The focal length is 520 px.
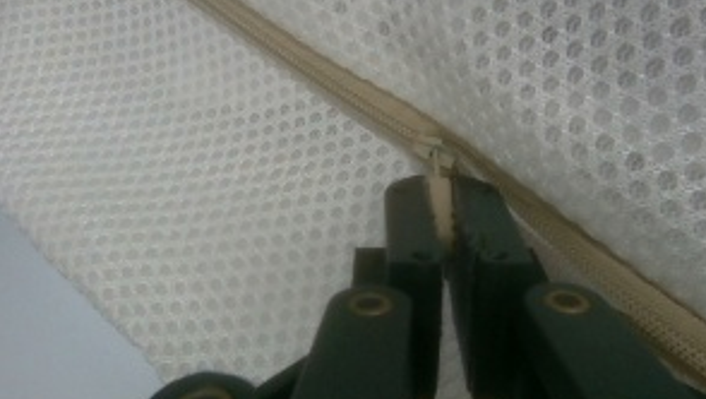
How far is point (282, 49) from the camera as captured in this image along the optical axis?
4.04 inches

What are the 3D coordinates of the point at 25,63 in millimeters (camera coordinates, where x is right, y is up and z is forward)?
(-88, 37, 146)

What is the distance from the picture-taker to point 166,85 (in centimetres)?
13.0

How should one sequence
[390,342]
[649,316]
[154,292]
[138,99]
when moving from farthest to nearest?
[138,99] > [154,292] > [649,316] > [390,342]

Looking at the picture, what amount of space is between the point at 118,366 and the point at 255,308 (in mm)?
93

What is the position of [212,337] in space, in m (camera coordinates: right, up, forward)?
(-0.026, -0.026, 0.100)

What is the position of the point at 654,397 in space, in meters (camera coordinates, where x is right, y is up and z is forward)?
(0.030, -0.020, 0.051)

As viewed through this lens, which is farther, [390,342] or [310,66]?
[310,66]

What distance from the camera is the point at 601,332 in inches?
2.36

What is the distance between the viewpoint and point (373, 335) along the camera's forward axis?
6.2 centimetres

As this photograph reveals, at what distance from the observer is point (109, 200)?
135mm

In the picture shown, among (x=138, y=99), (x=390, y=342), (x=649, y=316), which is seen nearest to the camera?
(x=390, y=342)

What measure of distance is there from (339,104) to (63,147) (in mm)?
84

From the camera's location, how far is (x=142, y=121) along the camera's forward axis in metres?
0.136

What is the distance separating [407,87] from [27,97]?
0.111 metres

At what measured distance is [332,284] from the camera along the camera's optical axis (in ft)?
0.328

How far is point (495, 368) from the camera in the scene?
73mm

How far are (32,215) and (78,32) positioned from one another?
0.050 metres

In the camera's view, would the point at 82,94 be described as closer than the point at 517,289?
No

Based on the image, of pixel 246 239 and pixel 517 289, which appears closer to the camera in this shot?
pixel 517 289

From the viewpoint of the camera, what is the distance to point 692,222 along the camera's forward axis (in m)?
0.074

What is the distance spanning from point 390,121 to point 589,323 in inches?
2.00
